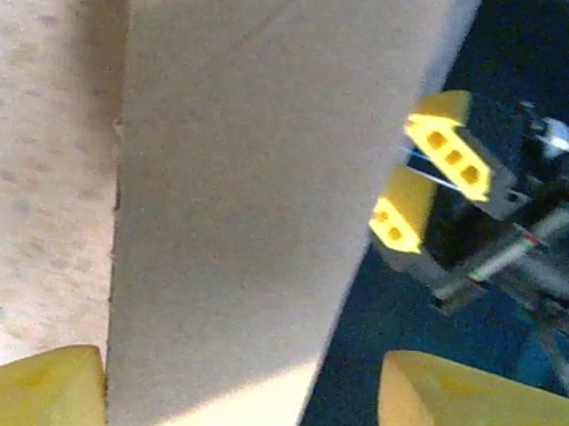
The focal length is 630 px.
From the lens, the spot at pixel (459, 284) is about 35.2cm away.
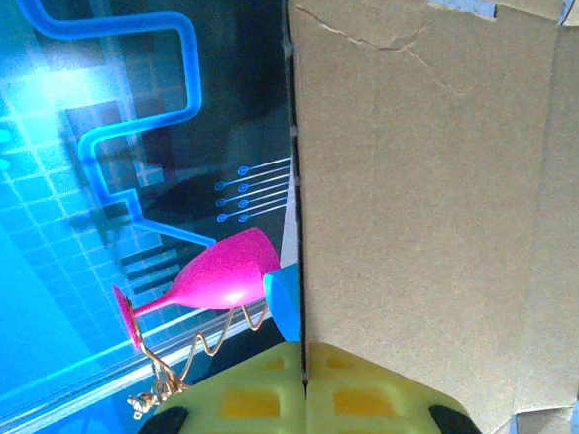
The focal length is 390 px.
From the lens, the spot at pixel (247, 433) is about 5.9cm away.
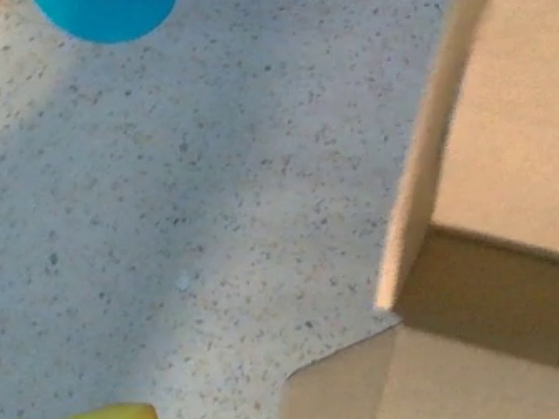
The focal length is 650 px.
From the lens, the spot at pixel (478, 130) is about 20.3cm away.
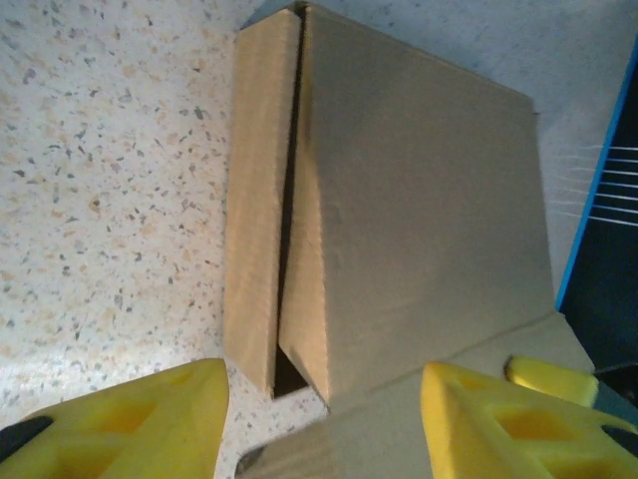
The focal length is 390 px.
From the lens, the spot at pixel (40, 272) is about 12.9cm away.
